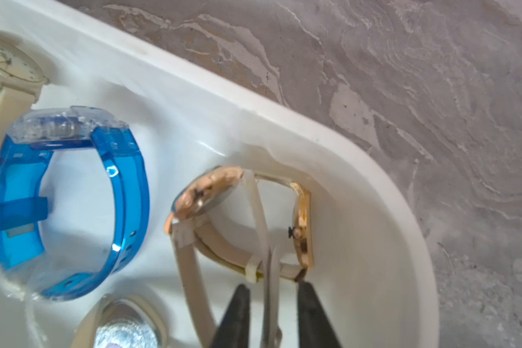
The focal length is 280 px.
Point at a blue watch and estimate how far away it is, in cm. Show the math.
Location: (46, 131)
Endpoints: (41, 294), (98, 109)
Size in the image = √((98 − 41)² + (294 − 109)²) = 194 px
Physical size ≈ 8.0 cm
Depth = focal length × physical size / size in the image = 280 × 8.0 / 194 = 11.5 cm
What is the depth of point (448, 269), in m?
0.14
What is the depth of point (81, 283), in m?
0.12
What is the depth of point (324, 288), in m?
0.13
